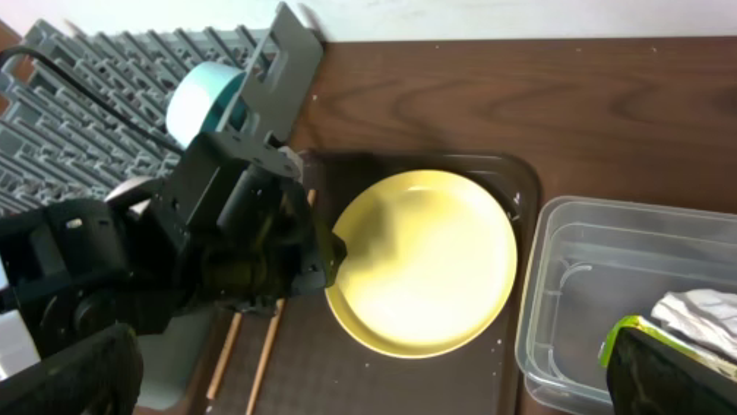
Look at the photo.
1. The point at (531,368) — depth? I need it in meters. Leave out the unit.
0.379
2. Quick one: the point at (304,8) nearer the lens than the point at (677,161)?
No.
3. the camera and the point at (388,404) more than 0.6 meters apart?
No.
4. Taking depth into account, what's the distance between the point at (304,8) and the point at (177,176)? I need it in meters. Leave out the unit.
0.396
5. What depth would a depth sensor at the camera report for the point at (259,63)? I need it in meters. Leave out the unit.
0.535
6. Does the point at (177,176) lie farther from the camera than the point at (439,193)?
No.
